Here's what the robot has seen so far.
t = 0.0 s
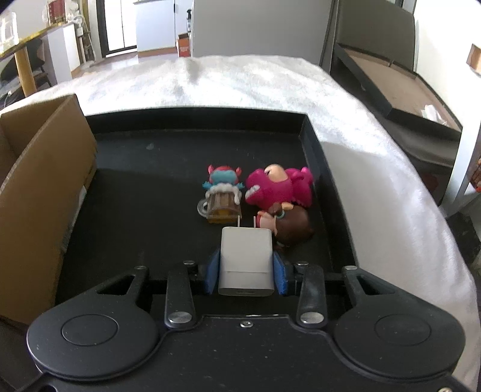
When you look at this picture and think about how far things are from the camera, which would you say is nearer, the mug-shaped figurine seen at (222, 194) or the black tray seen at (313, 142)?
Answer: the mug-shaped figurine
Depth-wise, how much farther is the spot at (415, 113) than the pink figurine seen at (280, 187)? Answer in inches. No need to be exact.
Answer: 9 inches
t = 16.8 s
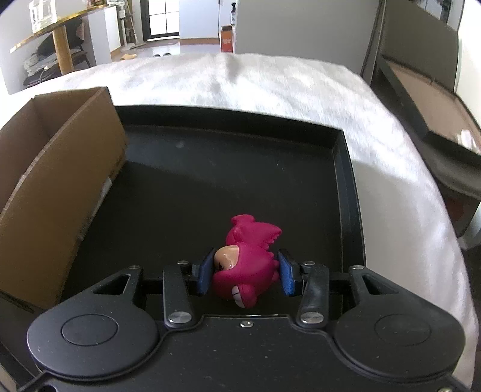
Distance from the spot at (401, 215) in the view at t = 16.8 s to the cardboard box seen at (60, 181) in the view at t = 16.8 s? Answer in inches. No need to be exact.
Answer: 12 inches
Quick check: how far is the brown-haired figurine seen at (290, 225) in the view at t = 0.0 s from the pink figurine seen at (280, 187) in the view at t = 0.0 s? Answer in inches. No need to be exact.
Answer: 1 inch
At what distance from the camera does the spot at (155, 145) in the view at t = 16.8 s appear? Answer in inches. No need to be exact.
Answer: 9 inches
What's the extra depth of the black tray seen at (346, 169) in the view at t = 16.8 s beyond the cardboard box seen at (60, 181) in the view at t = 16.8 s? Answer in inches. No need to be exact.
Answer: 3 inches
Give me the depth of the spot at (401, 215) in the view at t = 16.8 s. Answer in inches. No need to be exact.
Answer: 7 inches
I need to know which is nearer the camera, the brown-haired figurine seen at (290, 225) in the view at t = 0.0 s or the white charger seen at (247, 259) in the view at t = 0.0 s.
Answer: the white charger
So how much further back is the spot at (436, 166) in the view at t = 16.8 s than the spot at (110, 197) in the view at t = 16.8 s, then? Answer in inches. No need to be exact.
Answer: 4 inches
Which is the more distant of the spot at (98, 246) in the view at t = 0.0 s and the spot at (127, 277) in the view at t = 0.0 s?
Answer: the spot at (98, 246) in the view at t = 0.0 s
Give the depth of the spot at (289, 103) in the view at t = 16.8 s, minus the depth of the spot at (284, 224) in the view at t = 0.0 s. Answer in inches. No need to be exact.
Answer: 7 inches
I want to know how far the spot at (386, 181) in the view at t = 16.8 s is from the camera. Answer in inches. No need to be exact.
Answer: 9 inches
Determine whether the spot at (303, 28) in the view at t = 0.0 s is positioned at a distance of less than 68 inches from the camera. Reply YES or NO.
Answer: YES
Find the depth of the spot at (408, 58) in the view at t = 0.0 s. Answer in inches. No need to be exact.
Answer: 21 inches
